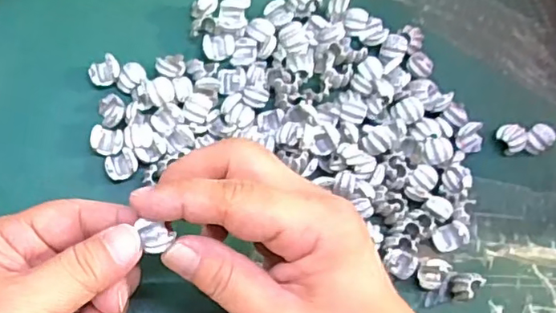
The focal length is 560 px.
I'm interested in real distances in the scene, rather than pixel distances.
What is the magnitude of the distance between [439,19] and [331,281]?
8.92 inches

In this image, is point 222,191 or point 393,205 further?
point 393,205

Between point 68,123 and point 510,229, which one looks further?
point 510,229

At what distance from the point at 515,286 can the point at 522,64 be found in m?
0.135

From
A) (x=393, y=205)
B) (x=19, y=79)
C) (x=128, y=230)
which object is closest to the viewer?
(x=128, y=230)

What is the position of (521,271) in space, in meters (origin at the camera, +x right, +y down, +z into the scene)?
(0.131, 0.067, 0.344)

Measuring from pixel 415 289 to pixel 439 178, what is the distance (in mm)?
63

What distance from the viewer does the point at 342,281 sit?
208 millimetres

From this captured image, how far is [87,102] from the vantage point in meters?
0.298

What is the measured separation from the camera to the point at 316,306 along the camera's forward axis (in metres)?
0.207

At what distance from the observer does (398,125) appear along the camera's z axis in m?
0.340

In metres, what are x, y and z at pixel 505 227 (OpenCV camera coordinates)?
(0.122, 0.043, 0.349)

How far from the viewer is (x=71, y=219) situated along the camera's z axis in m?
0.214

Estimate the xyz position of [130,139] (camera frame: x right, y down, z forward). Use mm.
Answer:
(-78, -9, 288)

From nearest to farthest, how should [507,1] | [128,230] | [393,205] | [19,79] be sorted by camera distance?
[128,230] < [19,79] < [393,205] < [507,1]

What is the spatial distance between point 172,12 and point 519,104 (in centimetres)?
21.2

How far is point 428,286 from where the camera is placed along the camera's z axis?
323 millimetres

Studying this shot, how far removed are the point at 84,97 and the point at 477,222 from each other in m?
0.231

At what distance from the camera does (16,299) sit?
0.178m

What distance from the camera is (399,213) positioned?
321 millimetres

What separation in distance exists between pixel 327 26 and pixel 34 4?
6.53 inches

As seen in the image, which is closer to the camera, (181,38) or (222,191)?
(222,191)

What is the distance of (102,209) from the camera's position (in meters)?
0.219
